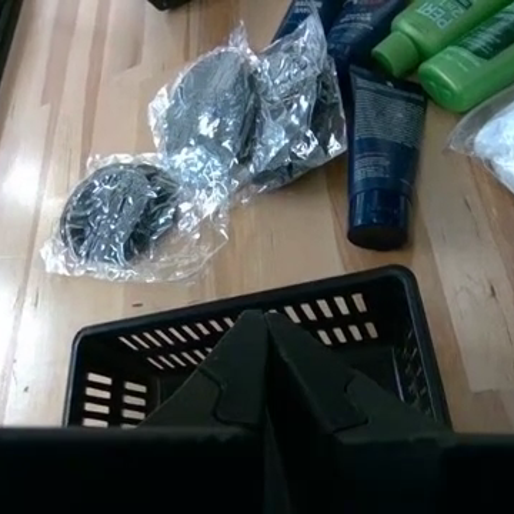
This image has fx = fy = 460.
Q1. Pulling a string tight with the bottles at x=476, y=42 as the anchor and the tube at x=381, y=157 as the far end, which way does it stretch in the image, right or left?
A1. left

Q2. Which of the gripper's sides, right or left, faces away from the bottles at x=476, y=42 from the wrist camera's view?
A2. left

Q3. If this photo were rotated a quarter turn counterclockwise, would the silvery packets at x=189, y=170 end up above or below the tube at x=381, y=157?
A3. below

Q4. When a scanner sweeps this picture from top to bottom, does it reach the bottles at x=476, y=42 earlier than the silvery packets at x=189, y=170?
A4. yes

